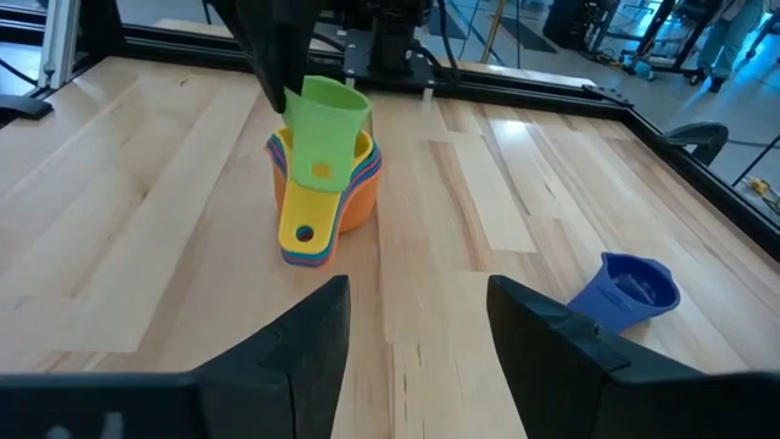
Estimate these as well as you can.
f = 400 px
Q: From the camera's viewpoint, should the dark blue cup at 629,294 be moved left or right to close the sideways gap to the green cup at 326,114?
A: left
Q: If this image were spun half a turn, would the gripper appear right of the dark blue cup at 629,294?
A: yes
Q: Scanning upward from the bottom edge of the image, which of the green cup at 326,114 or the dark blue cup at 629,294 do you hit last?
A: the green cup
